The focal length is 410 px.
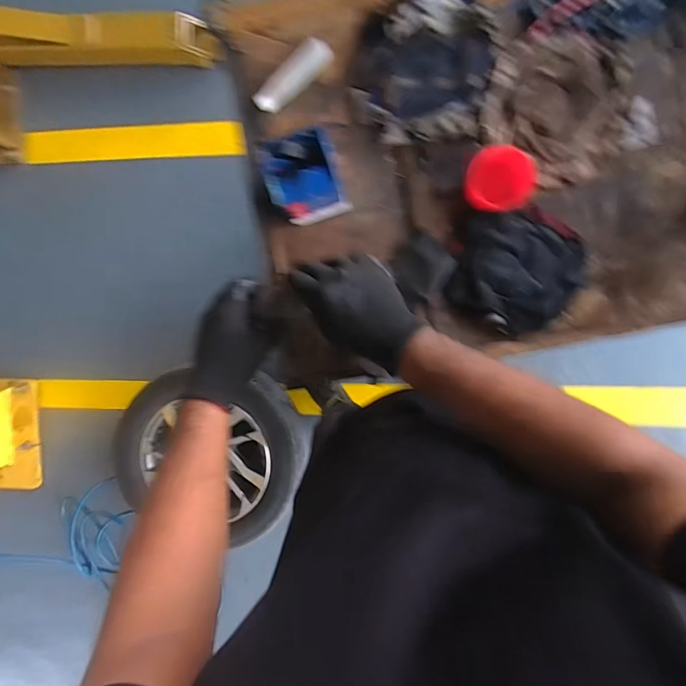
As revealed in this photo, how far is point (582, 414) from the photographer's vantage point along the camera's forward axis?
31.8cm

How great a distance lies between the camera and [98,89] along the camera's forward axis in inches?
65.59

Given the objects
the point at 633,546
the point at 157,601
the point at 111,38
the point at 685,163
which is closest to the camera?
the point at 633,546

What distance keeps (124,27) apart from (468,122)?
162.6cm

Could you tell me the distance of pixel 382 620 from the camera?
21.0 centimetres

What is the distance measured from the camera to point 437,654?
18.7 cm

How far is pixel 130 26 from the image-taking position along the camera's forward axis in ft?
4.951

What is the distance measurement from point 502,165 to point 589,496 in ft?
1.181

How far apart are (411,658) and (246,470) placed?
1.154 metres

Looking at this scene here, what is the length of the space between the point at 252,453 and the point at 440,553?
109.3 cm

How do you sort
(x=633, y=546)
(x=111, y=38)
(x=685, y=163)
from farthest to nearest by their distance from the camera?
(x=111, y=38) > (x=685, y=163) > (x=633, y=546)

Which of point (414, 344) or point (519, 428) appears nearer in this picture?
point (519, 428)

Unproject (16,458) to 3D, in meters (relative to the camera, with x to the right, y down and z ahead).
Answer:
(-1.232, 0.435, 1.561)

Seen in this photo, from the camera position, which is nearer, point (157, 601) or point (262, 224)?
point (157, 601)

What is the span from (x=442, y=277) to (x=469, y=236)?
0.195ft

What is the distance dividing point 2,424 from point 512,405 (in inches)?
73.70

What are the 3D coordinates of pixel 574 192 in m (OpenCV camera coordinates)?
(0.289, -0.187, 0.516)

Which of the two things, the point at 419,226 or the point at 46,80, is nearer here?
the point at 419,226

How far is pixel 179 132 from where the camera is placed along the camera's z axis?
68.69 inches

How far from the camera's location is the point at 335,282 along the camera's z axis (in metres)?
0.417

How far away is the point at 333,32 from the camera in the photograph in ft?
1.792

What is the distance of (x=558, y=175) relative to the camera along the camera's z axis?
0.512 meters

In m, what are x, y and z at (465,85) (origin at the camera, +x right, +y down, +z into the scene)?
(0.153, -0.322, 0.517)
